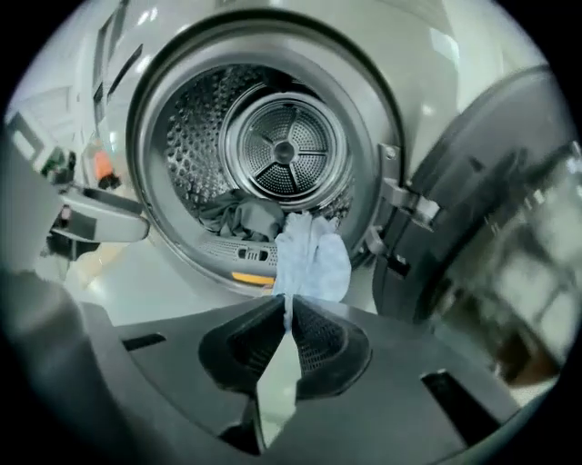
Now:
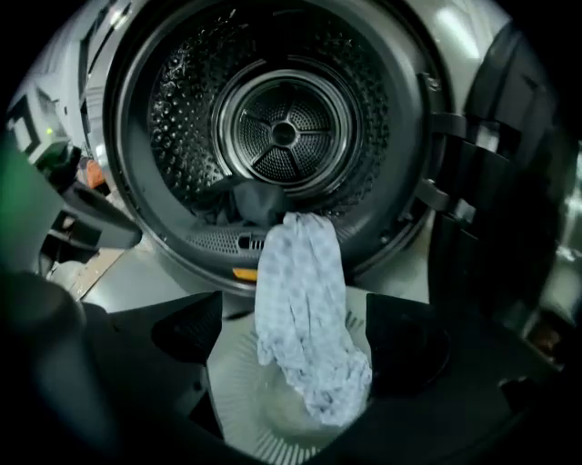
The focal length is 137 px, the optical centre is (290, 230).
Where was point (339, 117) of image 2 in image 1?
[336, 141]
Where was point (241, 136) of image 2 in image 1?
[246, 151]
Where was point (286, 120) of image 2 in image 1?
[288, 139]
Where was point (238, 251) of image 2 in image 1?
[237, 259]
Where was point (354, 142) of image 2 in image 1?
[346, 167]
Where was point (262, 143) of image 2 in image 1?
[264, 158]
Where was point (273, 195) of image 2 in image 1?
[270, 212]
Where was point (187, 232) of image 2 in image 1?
[196, 240]
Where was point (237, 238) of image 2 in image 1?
[237, 249]
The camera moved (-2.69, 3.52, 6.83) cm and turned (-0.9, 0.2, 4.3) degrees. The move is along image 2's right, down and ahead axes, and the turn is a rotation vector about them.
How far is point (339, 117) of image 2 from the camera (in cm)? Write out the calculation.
Match in image 1: (336, 141)
Lens distortion: too large to triangulate
Depth by eye ~ 40.3 cm
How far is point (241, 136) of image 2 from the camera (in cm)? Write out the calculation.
Match in image 1: (246, 151)
Lens distortion: too large to triangulate
Depth by eye ~ 49.1 cm
